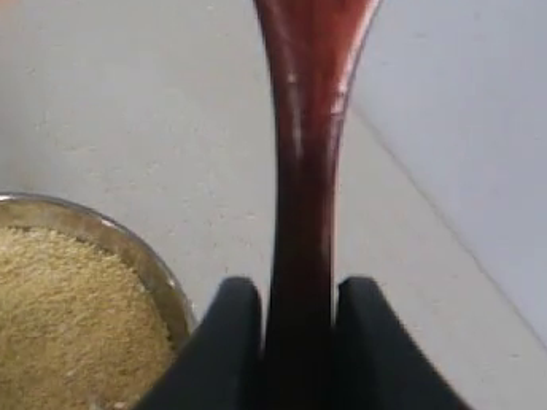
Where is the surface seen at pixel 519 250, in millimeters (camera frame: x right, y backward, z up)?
(146, -466, -27)

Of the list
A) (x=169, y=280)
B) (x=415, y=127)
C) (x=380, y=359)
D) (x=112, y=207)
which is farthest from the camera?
(x=415, y=127)

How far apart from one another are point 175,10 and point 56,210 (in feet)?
0.819

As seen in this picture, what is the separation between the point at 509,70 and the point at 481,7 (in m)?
0.040

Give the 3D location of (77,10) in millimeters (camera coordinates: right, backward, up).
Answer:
(-128, -506, 127)

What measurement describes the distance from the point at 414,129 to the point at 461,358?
14.7cm

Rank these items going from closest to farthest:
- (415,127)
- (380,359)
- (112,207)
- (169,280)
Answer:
(380,359) → (169,280) → (112,207) → (415,127)

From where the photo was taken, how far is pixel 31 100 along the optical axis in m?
0.448

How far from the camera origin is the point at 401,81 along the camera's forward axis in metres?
0.501

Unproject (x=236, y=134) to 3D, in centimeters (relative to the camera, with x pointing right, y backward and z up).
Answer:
(-2.3, -48.9, 4.4)

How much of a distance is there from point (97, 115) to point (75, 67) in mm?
40

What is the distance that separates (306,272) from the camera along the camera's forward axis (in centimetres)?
10.3

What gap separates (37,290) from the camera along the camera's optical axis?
0.334 metres

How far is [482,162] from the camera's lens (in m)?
0.468

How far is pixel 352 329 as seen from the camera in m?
0.101

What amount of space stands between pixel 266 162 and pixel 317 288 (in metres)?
0.382

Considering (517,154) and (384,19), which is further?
(384,19)

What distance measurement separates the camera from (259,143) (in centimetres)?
49.1

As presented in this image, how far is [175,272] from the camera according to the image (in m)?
0.413

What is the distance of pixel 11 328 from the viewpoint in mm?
327

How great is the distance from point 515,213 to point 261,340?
14.88 inches

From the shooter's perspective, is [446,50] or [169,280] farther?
[446,50]

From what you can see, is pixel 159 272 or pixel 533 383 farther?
pixel 533 383
